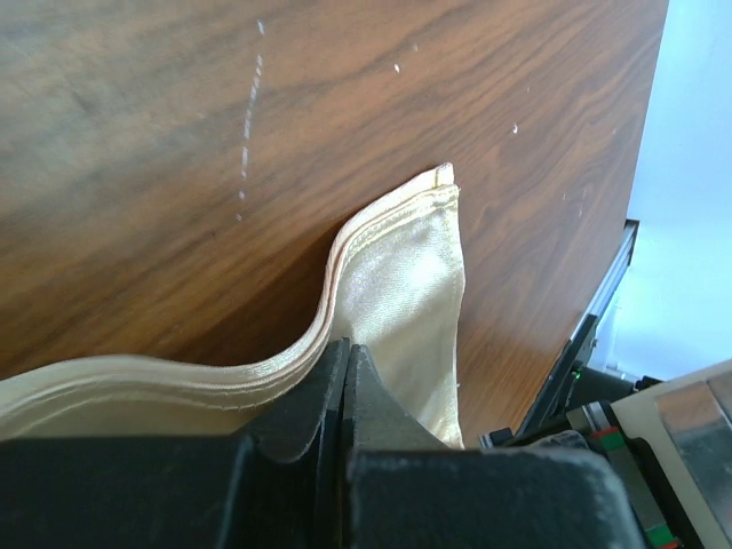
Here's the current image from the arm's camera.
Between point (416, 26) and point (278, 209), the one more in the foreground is point (278, 209).
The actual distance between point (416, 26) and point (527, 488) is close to 14.4 centimetres.
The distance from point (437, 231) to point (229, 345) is 9.8 centimetres.
